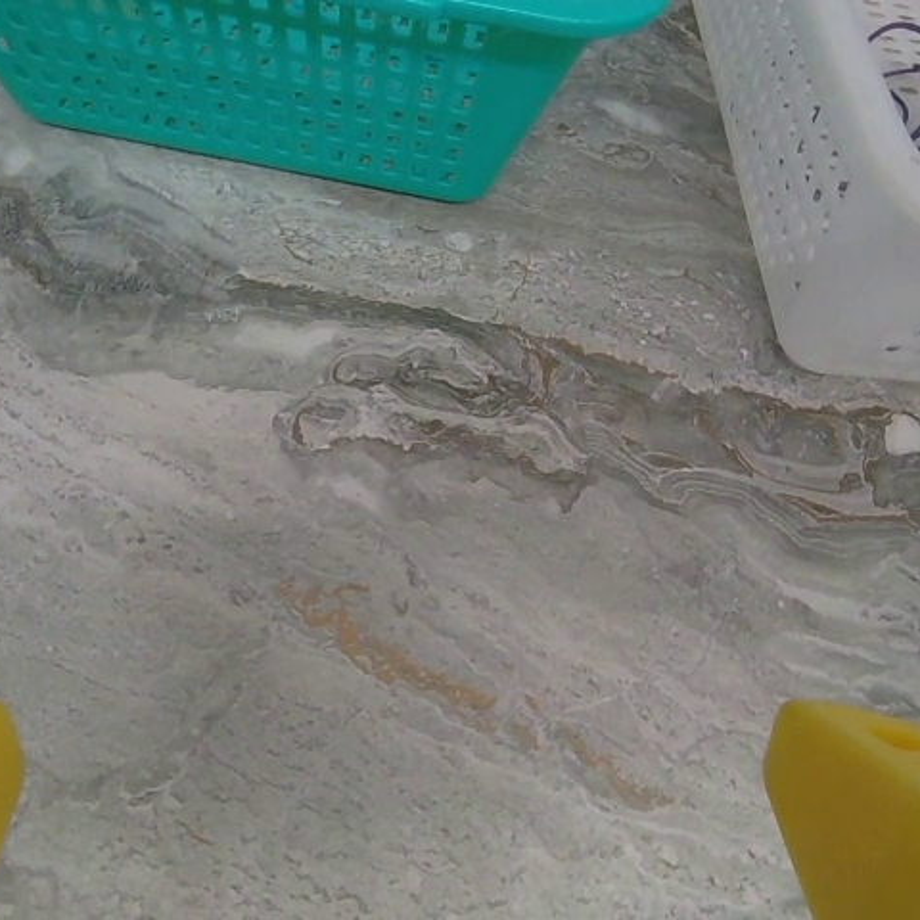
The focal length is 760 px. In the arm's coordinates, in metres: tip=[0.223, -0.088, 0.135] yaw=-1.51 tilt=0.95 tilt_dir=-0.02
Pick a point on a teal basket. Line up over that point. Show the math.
Teal basket: pixel (413, 96)
Spot straight below the gripper: (346, 813)
Gap right in the image ≈ 0.014 m
Gap up in the image ≈ 0.206 m
Image right, in the arm's axes = (cos(yaw), sin(yaw)) = (cos(-1.51), sin(-1.51)) = (0.061, -0.998)
Image up, in the arm's axes = (-sin(yaw), cos(yaw)) = (0.998, 0.061)
Move = gap right × image right + gap up × image up = 0.014 × (0.061, -0.998) + 0.206 × (0.998, 0.061) = (0.206, -0.001) m
New position = tip + move = (0.223, -0.088) + (0.206, -0.001) = (0.429, -0.089) m
Length of the move = √(0.206² + (-0.001)²) = 0.206 m
Lined up before the move (within 0.02 m)? 0.206 ≥ 0.02, so no
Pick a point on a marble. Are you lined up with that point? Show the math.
Marble: pixel (395, 551)
Spot straight below the gripper: (346, 813)
Gap right in the image ≈ 0.014 m
Gap up in the image ≈ 0.074 m
Image right, in the arm's axes = (cos(yaw), sin(yaw)) = (cos(-1.51), sin(-1.51)) = (0.061, -0.998)
Image up, in the arm's axes = (-sin(yaw), cos(yaw)) = (0.998, 0.061)
Move = gap right × image right + gap up × image up = 0.014 × (0.061, -0.998) + 0.074 × (0.998, 0.061) = (0.075, -0.009) m
New position = tip + move = (0.223, -0.088) + (0.075, -0.009) = (0.298, -0.097) m
Length of the move = √(0.075² + (-0.009)²) = 0.076 m
Lined up (within 0.02 m)? 0.076 ≥ 0.02, so no
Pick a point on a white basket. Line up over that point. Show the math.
White basket: pixel (867, 238)
Spot straight below the gripper: (346, 813)
Gap right in the image ≈ 0.138 m
Gap up in the image ≈ 0.140 m
Image right, in the arm's axes = (cos(yaw), sin(yaw)) = (cos(-1.51), sin(-1.51)) = (0.061, -0.998)
Image up, in the arm's axes = (-sin(yaw), cos(yaw)) = (0.998, 0.061)
Move = gap right × image right + gap up × image up = 0.138 × (0.061, -0.998) + 0.140 × (0.998, 0.061) = (0.148, -0.129) m
New position = tip + move = (0.223, -0.088) + (0.148, -0.129) = (0.371, -0.217) m
Length of the move = √(0.148² + (-0.129)²) = 0.196 m
Lined up before the move (within 0.02 m)? 0.196 ≥ 0.02, so no
